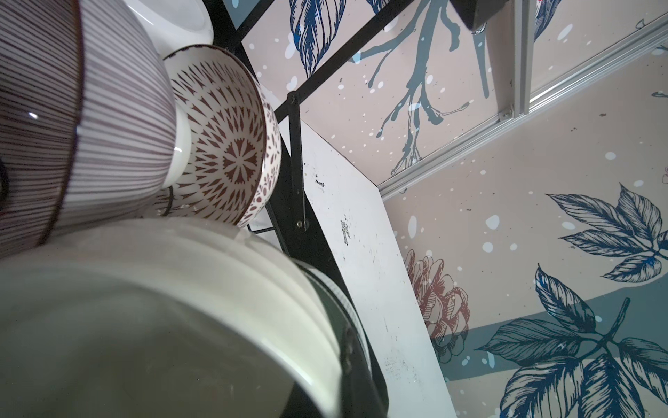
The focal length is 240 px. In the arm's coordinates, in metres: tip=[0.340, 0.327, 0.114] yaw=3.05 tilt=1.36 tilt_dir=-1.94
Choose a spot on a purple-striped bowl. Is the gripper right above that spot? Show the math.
Purple-striped bowl: pixel (89, 114)
Where the gripper would land: (183, 377)
Offset right in the image ≈ -0.096 m
Offset up in the image ≈ 0.030 m
Image right, in the arm's axes = (cos(yaw), sin(yaw)) = (cos(3.05), sin(3.05)) = (-0.996, 0.091)
Image up, in the arm's axes = (-sin(yaw), cos(yaw)) = (-0.091, -0.996)
Move = offset right · image right + offset up · image up = -0.096 · (-0.996, 0.091) + 0.030 · (-0.091, -0.996) = (0.093, -0.039) m
Goal = tip + move = (0.340, 0.327) + (0.093, -0.039) = (0.433, 0.288) m
Length of the move = √(0.093² + (-0.039)²) = 0.101 m
Lined up (within 0.02 m)? 0.101 ≥ 0.02, so no
